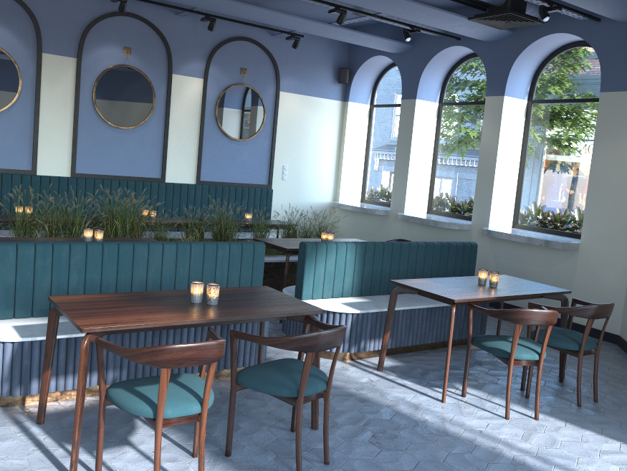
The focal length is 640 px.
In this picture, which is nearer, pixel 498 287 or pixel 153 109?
pixel 498 287

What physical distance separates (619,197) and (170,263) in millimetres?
4836

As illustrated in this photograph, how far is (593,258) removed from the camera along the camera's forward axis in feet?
23.0

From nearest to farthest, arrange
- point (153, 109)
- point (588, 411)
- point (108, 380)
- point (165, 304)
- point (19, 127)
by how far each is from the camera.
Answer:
point (165, 304), point (108, 380), point (588, 411), point (19, 127), point (153, 109)

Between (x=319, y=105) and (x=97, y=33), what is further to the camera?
(x=319, y=105)

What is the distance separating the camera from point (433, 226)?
8.99 meters

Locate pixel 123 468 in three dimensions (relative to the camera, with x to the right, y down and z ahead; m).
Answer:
(-0.97, 1.19, 3.29)

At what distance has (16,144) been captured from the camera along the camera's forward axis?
790cm

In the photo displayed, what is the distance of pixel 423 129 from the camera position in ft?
31.0

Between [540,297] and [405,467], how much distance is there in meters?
2.43

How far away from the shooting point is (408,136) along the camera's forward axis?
9.42m

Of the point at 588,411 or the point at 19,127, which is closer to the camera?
the point at 588,411

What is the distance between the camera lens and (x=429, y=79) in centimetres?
932

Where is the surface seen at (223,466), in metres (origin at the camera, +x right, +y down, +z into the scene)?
(-0.48, 1.22, 3.40)

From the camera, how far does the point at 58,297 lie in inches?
142

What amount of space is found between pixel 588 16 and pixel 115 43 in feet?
19.1

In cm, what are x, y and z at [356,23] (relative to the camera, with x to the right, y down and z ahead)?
(69, -341, 1015)

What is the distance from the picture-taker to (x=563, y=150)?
787cm

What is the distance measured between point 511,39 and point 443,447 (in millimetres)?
5758

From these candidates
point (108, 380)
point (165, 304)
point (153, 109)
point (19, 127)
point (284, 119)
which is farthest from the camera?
point (284, 119)

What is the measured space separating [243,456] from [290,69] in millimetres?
7504

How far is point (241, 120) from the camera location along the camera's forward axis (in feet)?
31.5

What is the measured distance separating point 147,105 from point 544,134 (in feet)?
17.5
